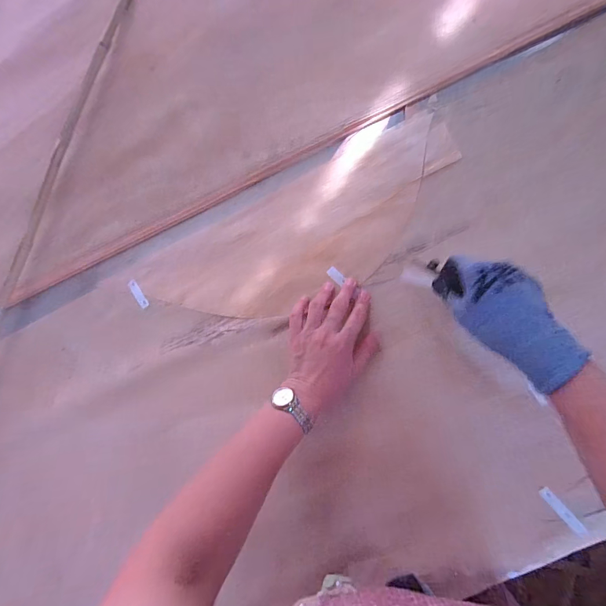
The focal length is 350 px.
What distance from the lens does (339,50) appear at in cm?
50.0

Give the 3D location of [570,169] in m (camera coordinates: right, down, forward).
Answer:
(0.329, -0.164, 0.433)

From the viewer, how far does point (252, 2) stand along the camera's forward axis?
521 millimetres

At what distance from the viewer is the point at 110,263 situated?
52.6 cm

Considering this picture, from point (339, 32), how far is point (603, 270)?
469mm

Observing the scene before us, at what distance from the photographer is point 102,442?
1.701 feet

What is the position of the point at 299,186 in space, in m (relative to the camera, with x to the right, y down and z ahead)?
(-0.005, -0.163, 0.493)

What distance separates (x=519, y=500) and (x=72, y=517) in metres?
0.62

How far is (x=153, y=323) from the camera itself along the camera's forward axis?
1.668ft

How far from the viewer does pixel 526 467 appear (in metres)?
0.44

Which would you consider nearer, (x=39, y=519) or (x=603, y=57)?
(x=603, y=57)

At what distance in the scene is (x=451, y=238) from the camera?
458 millimetres

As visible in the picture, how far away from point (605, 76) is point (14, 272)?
2.751ft

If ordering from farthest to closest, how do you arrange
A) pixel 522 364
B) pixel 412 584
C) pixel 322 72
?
pixel 322 72 > pixel 412 584 > pixel 522 364

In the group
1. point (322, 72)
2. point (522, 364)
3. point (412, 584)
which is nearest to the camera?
point (522, 364)

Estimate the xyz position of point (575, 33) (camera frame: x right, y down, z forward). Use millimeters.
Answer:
(336, -332, 435)

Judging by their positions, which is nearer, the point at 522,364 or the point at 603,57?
the point at 522,364

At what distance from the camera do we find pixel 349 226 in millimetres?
480

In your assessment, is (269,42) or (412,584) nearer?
(412,584)

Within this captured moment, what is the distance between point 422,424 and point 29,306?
0.60 meters

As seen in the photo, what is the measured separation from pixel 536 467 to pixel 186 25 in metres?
0.78

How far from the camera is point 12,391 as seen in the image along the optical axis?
0.53 metres

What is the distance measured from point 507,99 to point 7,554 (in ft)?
3.17
